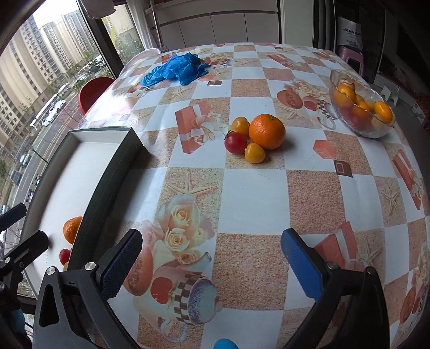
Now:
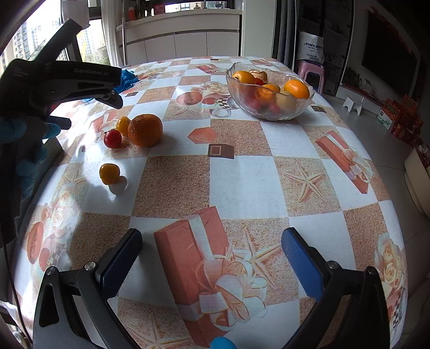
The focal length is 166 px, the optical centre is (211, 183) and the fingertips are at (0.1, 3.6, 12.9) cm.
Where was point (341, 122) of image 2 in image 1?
[404, 139]
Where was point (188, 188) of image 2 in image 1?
[330, 205]
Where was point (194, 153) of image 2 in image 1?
[326, 170]
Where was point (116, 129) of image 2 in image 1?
[239, 131]
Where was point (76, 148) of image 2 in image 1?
[170, 146]
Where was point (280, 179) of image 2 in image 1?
[379, 197]
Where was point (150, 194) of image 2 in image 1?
[302, 211]
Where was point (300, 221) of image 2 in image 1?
[389, 230]
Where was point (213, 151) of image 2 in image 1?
[339, 169]
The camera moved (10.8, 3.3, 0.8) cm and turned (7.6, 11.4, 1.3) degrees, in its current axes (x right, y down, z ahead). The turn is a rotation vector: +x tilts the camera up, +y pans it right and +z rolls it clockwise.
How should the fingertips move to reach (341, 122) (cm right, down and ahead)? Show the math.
Same point in image 1: (404, 139)
Lens distortion: too large to triangulate
Depth by eye ≈ 19.6 cm
Right of the camera ≈ 21.6 cm
Down from the camera ≈ -10.1 cm
Offset = (right, down, depth) − fingertips = (21.6, -10.1, 19.6) − (0.1, 3.6, 12.9) = (21.5, -13.7, 6.7) cm
If I closed now, would that point be between the fingertips? no
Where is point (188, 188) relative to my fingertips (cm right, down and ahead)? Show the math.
Same point in image 1: (330, 205)
Lens distortion: too large to triangulate
Depth by eye ≈ 13.7 cm
Right of the camera = (x − centre x) × depth ÷ focal length = (188 − 211) × 13.7 ÷ 166 = -1.9 cm
Down from the camera = (y − centre y) × depth ÷ focal length = (188 − 183) × 13.7 ÷ 166 = 0.4 cm
Offset = (right, down, depth) − fingertips = (-1.9, 0.4, 13.7) − (0.1, 3.6, 12.9) = (-2.0, -3.2, 0.8) cm
If I closed now, would that point be between the fingertips? no
